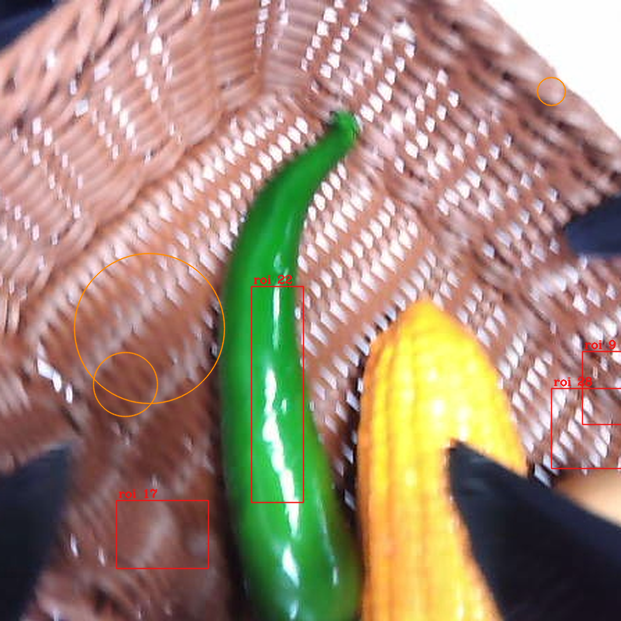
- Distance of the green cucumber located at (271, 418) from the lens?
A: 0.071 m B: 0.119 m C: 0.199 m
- C: 0.199 m
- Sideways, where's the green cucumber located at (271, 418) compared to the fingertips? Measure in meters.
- Right by 0.004 m
